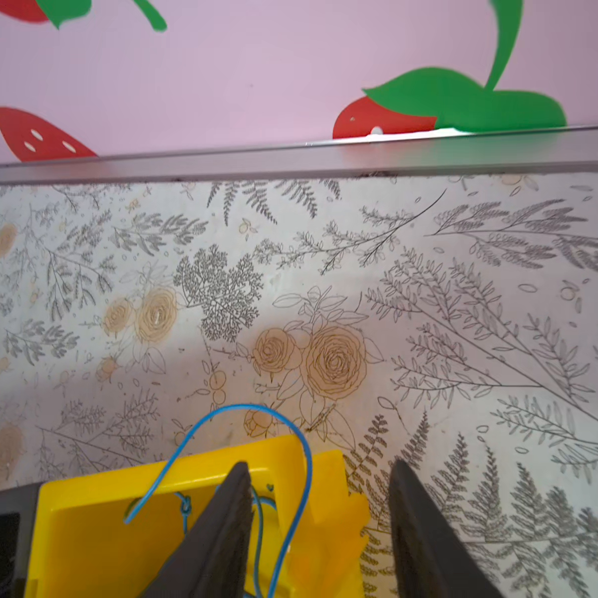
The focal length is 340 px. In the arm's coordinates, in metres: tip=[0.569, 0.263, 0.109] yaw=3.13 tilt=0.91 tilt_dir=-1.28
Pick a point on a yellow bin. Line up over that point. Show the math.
Yellow bin: pixel (97, 557)
Where the gripper would land: (378, 462)
Gap right in the image ≈ -0.118 m
Gap up in the image ≈ -0.034 m
Image right, in the arm's axes = (cos(yaw), sin(yaw)) = (cos(3.13), sin(3.13)) = (-1.000, 0.012)
Image up, in the arm's axes = (-sin(yaw), cos(yaw)) = (-0.012, -1.000)
Move = gap right × image right + gap up × image up = -0.118 × (-1.000, 0.012) + (-0.034) × (-0.012, -1.000) = (0.118, 0.033) m
Target = tip + move = (0.569, 0.263) + (0.118, 0.033) = (0.687, 0.296) m
Distance to move = √(0.118² + 0.033²) = 0.123 m
Lined up before the move (within 0.02 m)? 0.123 ≥ 0.02, so no
